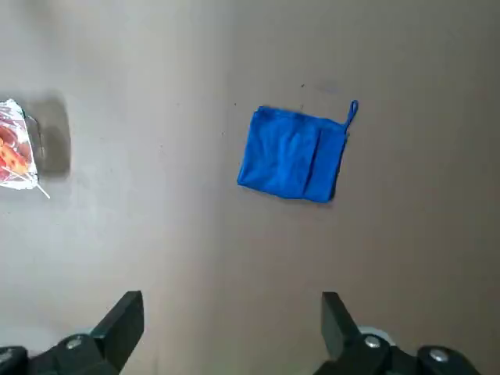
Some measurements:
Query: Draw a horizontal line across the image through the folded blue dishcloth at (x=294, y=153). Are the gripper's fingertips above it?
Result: No.
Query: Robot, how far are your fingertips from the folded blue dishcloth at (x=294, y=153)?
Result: Around 0.408 meters to the folded blue dishcloth at (x=294, y=153).
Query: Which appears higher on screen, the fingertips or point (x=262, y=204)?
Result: Point (x=262, y=204) is higher in the picture.
